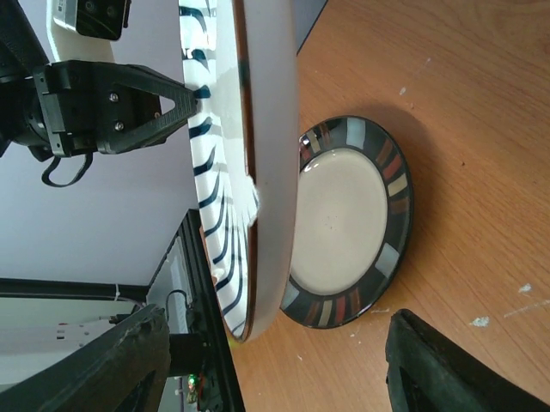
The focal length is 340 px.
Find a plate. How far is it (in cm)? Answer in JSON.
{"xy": [354, 214], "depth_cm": 34.0}
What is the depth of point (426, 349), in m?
0.07
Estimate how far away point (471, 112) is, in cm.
27.2
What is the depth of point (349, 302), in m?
0.31
